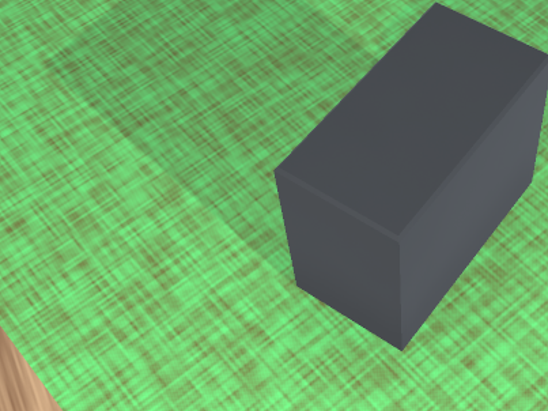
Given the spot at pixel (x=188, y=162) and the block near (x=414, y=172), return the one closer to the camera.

Weighing the spot at pixel (x=188, y=162) against the block near (x=414, y=172) for camera distance, the nearer is the block near (x=414, y=172).

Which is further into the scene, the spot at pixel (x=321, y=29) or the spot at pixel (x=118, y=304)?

Between the spot at pixel (x=321, y=29) and the spot at pixel (x=118, y=304), the one lying at greater depth is the spot at pixel (x=321, y=29).

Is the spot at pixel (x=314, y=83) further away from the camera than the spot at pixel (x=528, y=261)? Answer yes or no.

Yes

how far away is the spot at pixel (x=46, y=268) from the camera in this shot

From where the picture was taken, the spot at pixel (x=46, y=268) is about 39.3 cm away.

